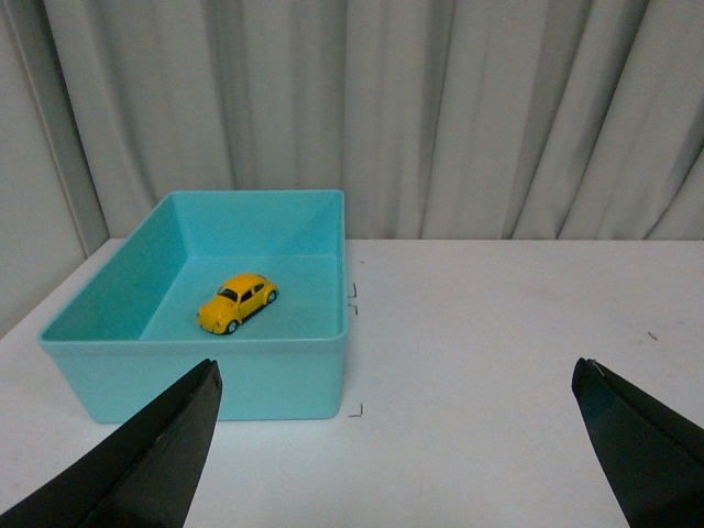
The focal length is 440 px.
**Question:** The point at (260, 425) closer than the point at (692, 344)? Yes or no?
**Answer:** yes

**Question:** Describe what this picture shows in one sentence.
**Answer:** A yellow toy car sits inside a turquoise bin on a white table in front of pale grey curtains, with two dark gripper fingers reaching in from the bottom corners.

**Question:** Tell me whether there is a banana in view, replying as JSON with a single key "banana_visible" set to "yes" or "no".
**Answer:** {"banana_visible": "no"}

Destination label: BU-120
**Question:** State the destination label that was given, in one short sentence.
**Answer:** The destination label is BU-120.

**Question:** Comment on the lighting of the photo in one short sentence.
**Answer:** The lighting is soft and fairly even.

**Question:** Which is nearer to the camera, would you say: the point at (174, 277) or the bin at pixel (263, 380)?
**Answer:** Of the point at (174, 277) and the bin at pixel (263, 380), the one in front from the camera's view is the bin at pixel (263, 380).

